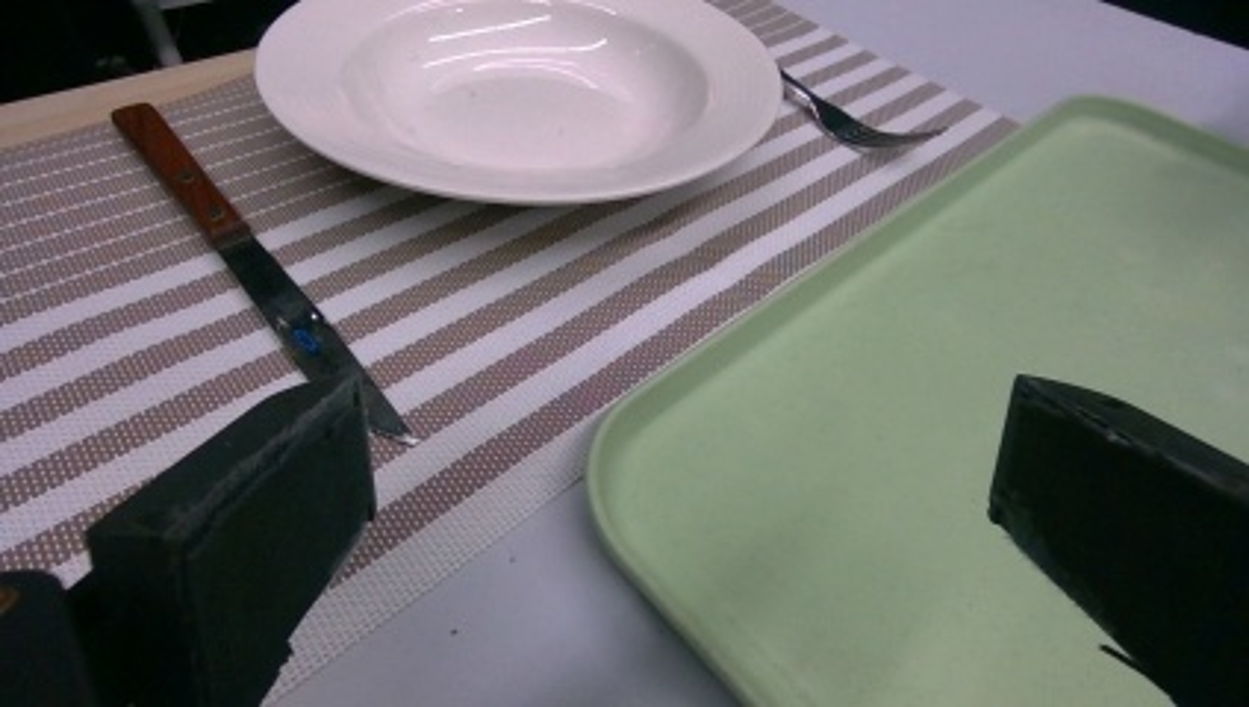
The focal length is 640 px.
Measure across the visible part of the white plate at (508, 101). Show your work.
Physical size ≈ 19.0 cm
Opposite edges: (266, 101), (776, 101)
Size in pixels = 776 - 266 = 510 px
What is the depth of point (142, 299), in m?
0.20
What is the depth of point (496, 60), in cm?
30.8
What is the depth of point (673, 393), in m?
0.19
